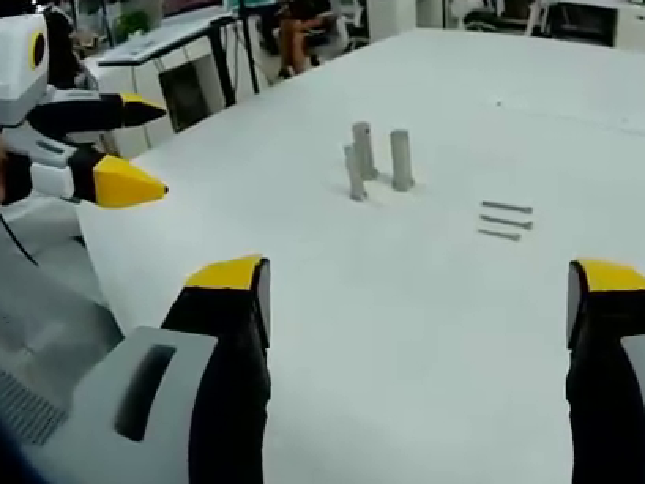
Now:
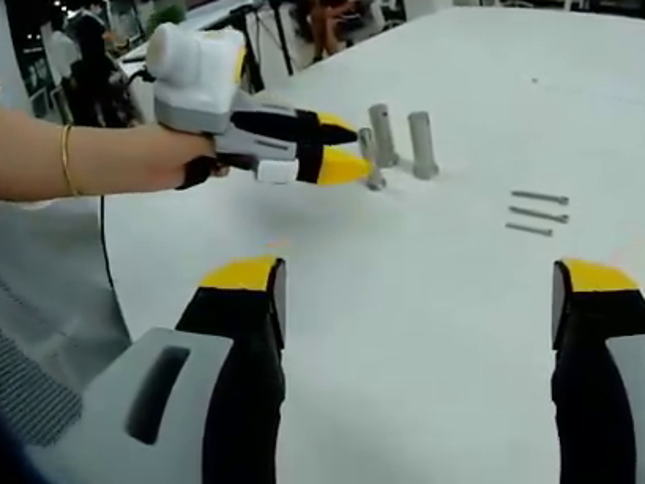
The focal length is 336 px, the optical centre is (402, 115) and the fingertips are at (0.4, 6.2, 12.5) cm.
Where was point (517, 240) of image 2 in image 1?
[487, 246]
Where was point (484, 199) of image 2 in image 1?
[457, 209]
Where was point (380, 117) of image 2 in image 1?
[363, 134]
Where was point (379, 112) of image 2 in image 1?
[362, 130]
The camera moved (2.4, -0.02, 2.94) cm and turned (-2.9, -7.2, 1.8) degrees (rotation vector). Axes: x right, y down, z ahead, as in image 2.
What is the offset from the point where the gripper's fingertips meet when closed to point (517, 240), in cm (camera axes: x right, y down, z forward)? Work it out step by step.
In image 1: (487, 246)
Lens distortion: too large to triangulate
Depth by eye ≈ 23.6 cm
Right of the camera ≈ 8.9 cm
Down from the camera ≈ 9.7 cm
Offset = (right, down, depth) − fingertips = (8.9, 9.7, 23.6) − (0.4, 6.2, 12.5) = (8.5, 3.5, 11.1) cm
Between the fingers? no
